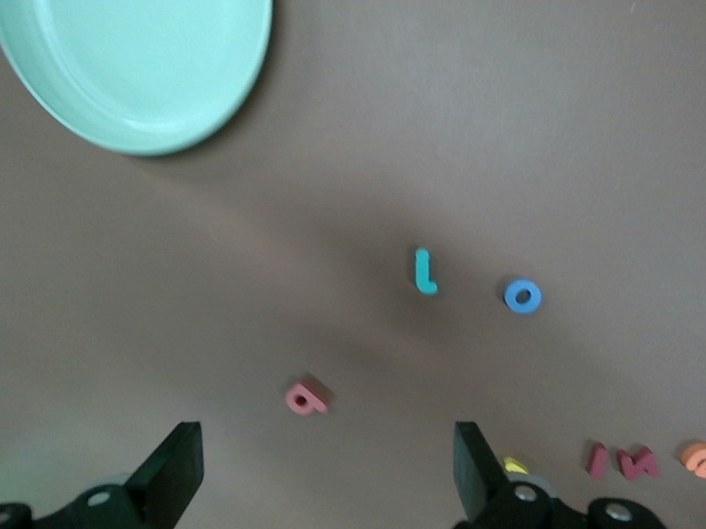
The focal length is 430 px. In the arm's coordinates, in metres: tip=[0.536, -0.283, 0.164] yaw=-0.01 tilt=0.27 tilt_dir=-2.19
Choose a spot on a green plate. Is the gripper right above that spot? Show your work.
Green plate: at (132, 65)
Spot straight below the gripper: (377, 284)
Gap right in the picture ≈ -0.176 m
Gap up in the picture ≈ 0.159 m
Picture right, in the arm's axes = (cos(yaw), sin(yaw)) = (cos(-0.01), sin(-0.01)) = (1.000, -0.010)
Picture up, in the arm's axes = (-sin(yaw), cos(yaw)) = (0.010, 1.000)
Move = gap right × picture right + gap up × picture up = -0.176 × (1.000, -0.010) + 0.159 × (0.010, 1.000) = (-0.174, 0.161) m
New position = tip + move = (0.536, -0.283) + (-0.174, 0.161) = (0.362, -0.122) m
Length of the move = √((-0.174)² + 0.161²) = 0.237 m
Lined up (within 0.02 m)? 0.237 ≥ 0.02, so no
